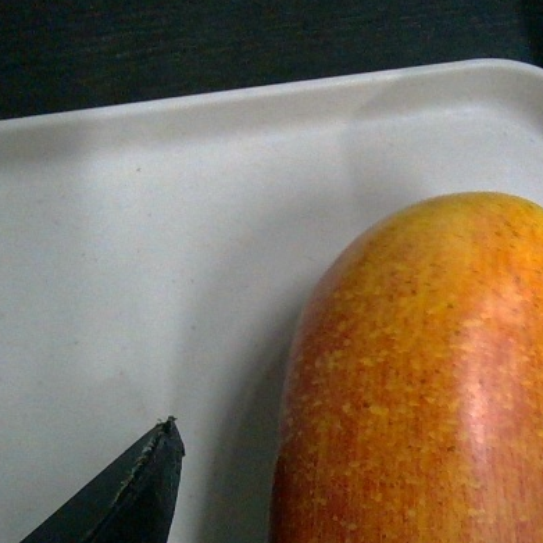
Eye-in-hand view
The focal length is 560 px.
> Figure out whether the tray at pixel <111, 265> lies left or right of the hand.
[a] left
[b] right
a
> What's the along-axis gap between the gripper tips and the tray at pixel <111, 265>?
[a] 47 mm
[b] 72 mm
a
